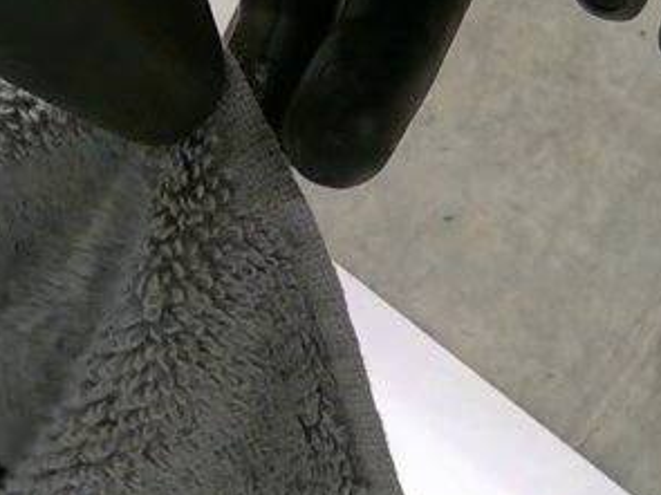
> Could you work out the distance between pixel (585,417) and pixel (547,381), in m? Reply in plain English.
0.043 metres
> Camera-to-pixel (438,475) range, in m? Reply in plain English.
Roughly 0.535 metres.
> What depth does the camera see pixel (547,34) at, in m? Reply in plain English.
Close to 0.767 metres.
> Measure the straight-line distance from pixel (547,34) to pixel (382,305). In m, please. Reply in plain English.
About 0.282 metres apart.
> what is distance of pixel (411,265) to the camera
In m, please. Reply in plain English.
I'd estimate 0.829 metres.
